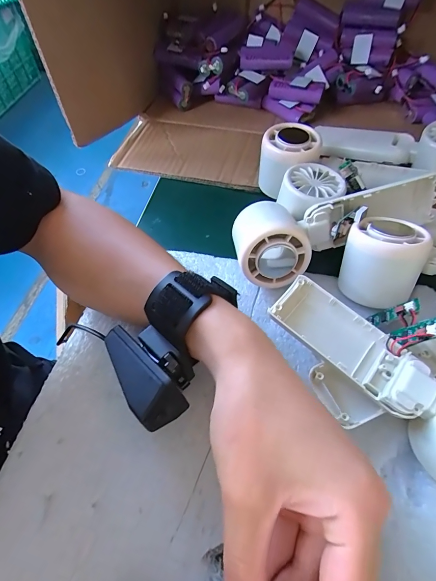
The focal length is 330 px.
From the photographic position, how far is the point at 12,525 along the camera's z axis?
0.189m

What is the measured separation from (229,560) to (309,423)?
6.4 centimetres

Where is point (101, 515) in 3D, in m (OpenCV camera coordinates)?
(-0.069, 0.133, 0.193)

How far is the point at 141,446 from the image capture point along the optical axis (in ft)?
0.693

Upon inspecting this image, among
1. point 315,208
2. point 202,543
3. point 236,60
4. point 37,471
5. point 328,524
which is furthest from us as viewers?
point 236,60

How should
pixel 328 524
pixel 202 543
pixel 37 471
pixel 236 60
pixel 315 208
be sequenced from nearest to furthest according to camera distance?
pixel 328 524, pixel 202 543, pixel 37 471, pixel 315 208, pixel 236 60

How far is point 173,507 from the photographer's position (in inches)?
7.68

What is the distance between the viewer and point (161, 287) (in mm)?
198

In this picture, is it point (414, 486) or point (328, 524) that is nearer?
point (328, 524)

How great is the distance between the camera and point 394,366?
0.696 ft

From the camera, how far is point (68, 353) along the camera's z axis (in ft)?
0.831

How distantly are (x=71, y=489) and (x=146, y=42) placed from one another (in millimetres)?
523

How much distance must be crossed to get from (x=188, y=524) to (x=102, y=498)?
54mm

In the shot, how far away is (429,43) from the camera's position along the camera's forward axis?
47.9cm

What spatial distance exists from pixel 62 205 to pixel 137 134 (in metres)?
0.217

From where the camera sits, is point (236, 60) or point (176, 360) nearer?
point (176, 360)

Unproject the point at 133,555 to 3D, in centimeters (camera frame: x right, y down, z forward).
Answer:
(-4.7, 14.9, 18.3)

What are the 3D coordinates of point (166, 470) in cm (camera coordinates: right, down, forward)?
(-3.2, 11.3, 20.5)

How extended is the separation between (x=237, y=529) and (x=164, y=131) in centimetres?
42.2

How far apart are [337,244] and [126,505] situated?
24.5 cm

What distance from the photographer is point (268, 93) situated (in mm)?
416

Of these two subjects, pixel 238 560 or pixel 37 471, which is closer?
pixel 238 560

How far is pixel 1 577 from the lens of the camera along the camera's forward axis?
0.176 m
